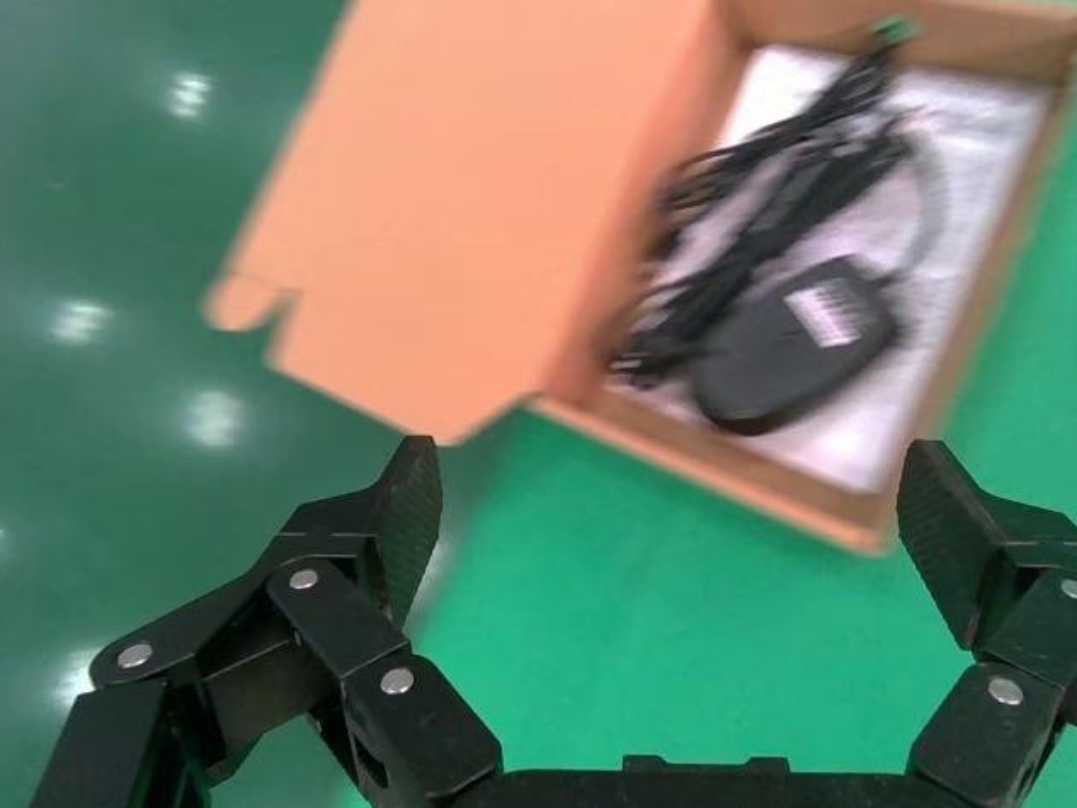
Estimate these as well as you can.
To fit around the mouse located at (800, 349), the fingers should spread 59 mm.
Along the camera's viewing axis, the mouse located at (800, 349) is 346 mm out.
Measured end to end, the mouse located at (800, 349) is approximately 100 mm.
